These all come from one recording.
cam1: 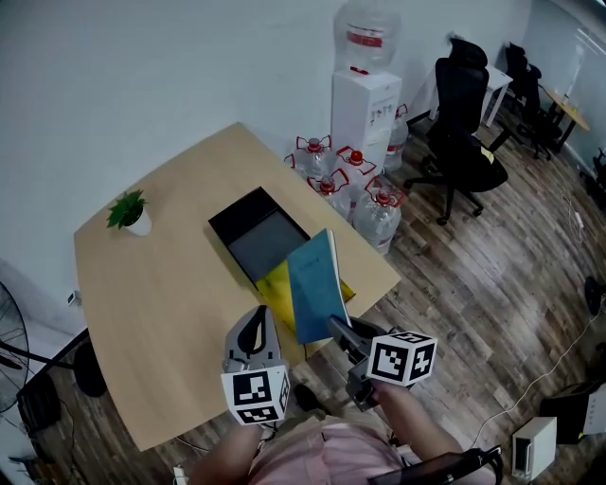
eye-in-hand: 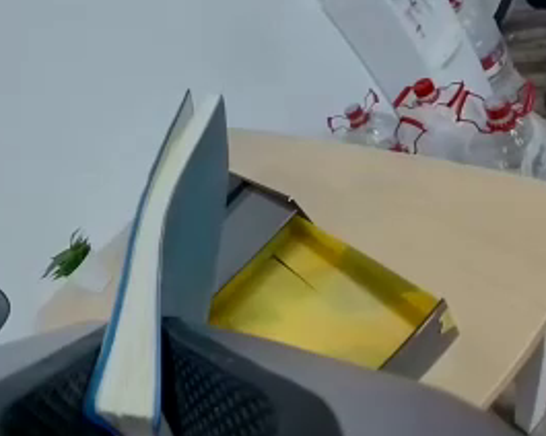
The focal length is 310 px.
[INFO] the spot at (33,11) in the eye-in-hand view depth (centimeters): 64.5
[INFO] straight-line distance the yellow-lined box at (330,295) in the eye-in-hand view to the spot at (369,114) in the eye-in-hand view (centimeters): 91.2
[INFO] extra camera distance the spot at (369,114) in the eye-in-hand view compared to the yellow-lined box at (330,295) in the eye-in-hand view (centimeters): 75.3
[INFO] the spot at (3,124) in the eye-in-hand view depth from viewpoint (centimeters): 70.8
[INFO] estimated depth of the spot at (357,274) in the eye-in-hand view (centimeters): 33.4
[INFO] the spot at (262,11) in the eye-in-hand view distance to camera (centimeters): 99.1
